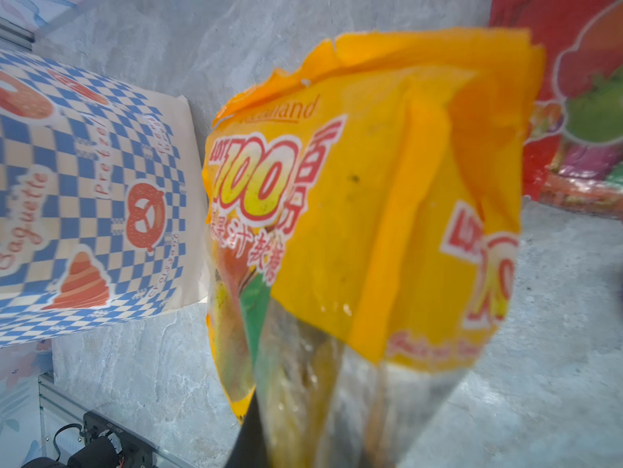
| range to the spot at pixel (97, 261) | 0.19 metres |
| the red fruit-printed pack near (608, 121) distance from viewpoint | 0.16 metres |
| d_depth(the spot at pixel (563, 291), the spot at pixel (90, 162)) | 0.03 metres |
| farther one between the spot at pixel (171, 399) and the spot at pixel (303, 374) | the spot at pixel (171, 399) |
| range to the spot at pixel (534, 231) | 0.22 metres |
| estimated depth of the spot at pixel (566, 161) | 0.17 metres |
